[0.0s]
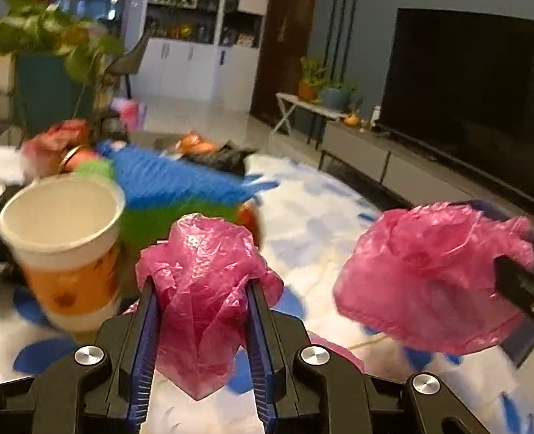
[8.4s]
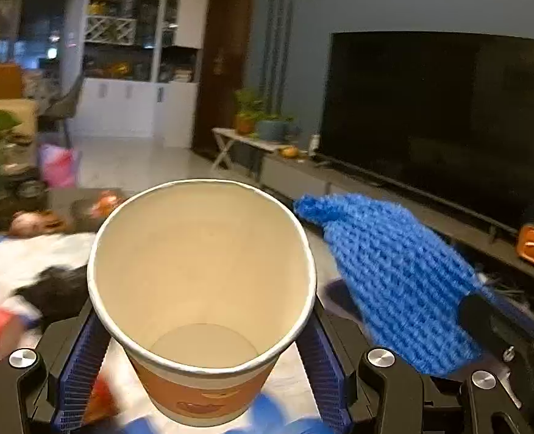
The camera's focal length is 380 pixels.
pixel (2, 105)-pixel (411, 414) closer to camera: pixel (411, 414)
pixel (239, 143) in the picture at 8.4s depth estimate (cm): 341
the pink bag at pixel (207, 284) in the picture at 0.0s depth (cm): 10
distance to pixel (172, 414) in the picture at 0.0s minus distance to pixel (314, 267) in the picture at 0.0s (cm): -13
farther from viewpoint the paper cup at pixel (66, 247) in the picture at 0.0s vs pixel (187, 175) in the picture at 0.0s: pixel (187, 175) in the picture at 0.0s
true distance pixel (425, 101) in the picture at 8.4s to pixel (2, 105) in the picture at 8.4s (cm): 231
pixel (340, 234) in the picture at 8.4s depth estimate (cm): 20
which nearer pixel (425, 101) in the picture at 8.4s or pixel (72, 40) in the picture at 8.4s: pixel (425, 101) in the picture at 8.4s
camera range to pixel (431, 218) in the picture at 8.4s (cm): 161
